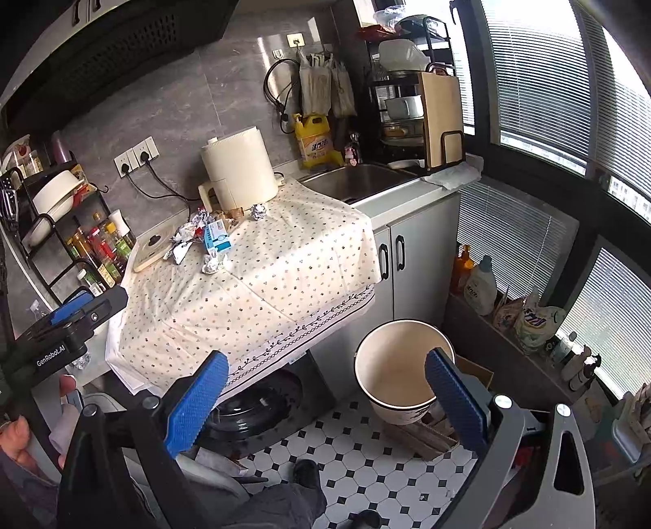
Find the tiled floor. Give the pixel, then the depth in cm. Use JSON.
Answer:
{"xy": [366, 460], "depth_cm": 90.8}

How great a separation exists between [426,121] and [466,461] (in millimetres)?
1328

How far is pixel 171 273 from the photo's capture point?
23.66 inches

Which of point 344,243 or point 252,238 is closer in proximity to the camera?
point 344,243

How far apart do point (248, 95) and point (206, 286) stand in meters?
0.762

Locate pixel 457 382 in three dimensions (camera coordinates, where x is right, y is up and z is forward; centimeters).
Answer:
(5.1, -4.0, 8.0)

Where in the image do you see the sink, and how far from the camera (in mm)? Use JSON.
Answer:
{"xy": [358, 181], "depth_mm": 941}

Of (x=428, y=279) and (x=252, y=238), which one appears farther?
(x=428, y=279)

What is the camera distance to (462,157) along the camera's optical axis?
0.691m

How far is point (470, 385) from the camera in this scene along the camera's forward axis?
0.248 ft

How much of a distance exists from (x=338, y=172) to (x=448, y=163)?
42.4 cm

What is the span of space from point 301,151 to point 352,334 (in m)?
0.746

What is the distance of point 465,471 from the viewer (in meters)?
0.735

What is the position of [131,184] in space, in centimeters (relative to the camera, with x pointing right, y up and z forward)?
(-74.4, 36.3, 69.4)

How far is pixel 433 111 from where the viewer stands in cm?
55.1

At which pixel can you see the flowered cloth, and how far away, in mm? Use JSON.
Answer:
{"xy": [285, 277], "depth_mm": 537}

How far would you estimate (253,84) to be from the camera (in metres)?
0.726

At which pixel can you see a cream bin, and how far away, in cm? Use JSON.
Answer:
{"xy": [401, 370], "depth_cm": 72.9}

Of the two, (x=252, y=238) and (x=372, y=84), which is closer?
(x=252, y=238)

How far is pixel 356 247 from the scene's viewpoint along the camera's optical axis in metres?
0.593

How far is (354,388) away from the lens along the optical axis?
1.091 meters
